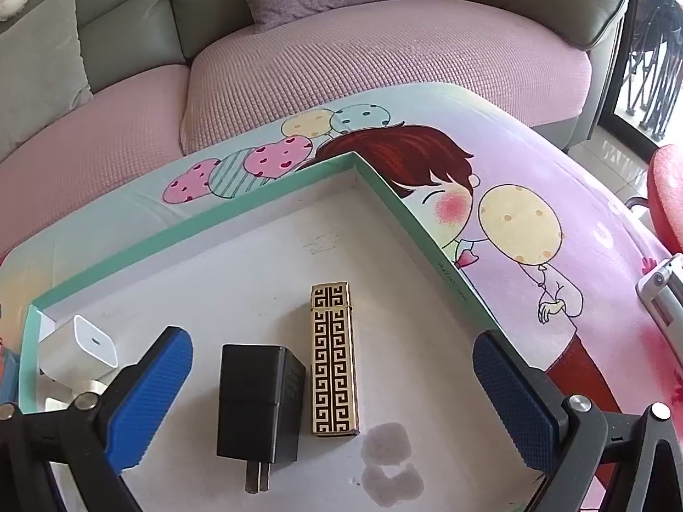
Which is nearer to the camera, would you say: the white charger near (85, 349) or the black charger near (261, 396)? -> The black charger.
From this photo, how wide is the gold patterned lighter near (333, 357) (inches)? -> Approx. 0.8 inches.
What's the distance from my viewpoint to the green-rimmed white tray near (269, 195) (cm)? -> Approx. 22.3 centimeters.
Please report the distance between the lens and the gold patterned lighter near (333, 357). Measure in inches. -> Approx. 6.0 inches.
